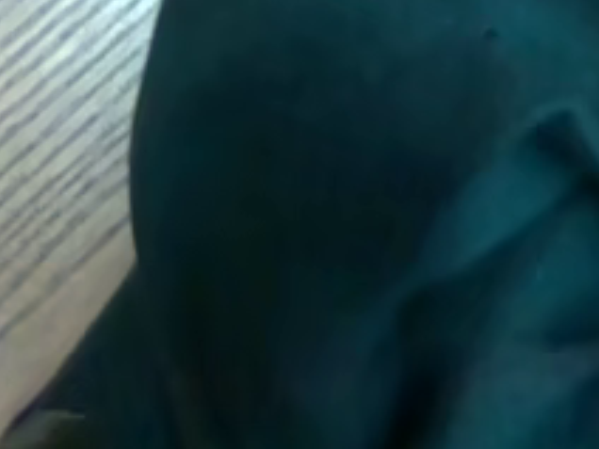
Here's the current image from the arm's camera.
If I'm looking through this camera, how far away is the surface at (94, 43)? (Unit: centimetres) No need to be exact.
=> 22 cm
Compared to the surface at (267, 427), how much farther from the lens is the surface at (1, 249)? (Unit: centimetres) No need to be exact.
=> 7 cm
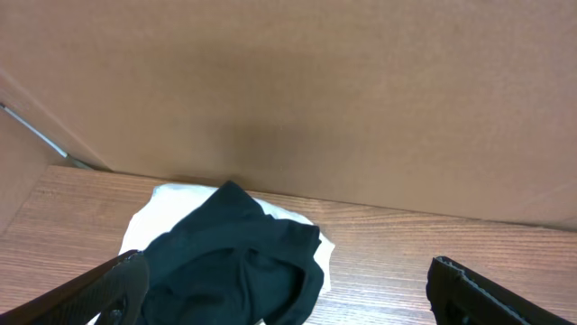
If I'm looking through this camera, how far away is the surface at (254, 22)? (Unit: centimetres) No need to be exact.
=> 22 cm
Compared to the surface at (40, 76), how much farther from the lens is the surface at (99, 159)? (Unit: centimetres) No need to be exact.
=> 18 cm
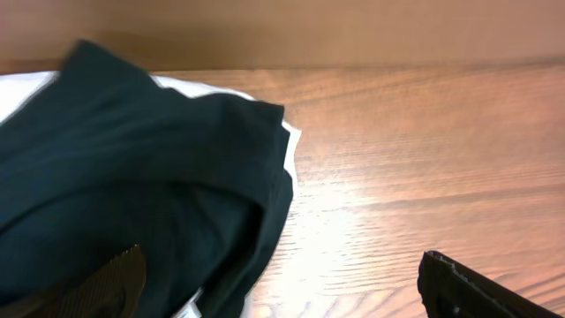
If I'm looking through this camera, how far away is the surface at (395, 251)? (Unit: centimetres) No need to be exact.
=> 31 cm
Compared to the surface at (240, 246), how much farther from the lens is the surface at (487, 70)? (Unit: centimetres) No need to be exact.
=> 19 cm
